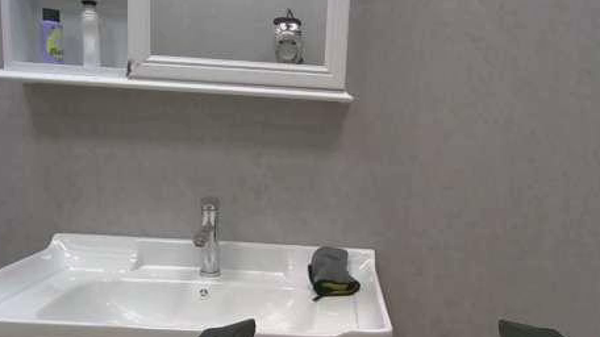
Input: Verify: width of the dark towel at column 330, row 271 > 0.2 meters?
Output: no
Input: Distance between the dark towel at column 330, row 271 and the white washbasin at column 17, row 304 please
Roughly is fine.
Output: 0.61 meters
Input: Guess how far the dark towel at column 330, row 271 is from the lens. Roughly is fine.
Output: 1.14 meters
